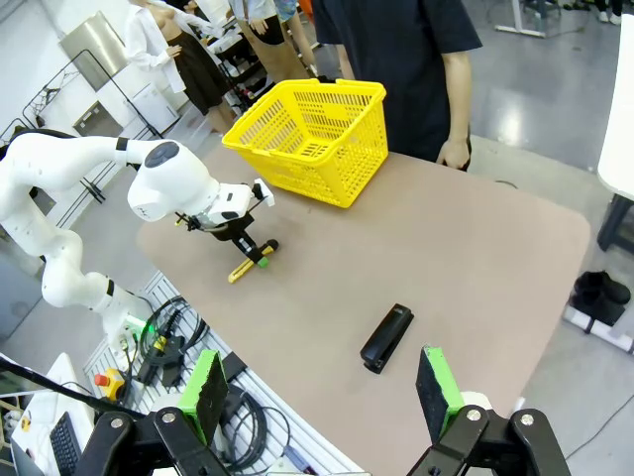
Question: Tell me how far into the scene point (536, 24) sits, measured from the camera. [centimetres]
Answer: About 244.4 centimetres

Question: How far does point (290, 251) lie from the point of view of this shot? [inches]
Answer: About 31.7 inches

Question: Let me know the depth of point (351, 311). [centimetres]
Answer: About 65.9 centimetres

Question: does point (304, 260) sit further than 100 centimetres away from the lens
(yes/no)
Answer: No

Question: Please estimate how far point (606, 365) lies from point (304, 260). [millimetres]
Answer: About 1300 millimetres

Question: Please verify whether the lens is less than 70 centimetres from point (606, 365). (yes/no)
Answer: No

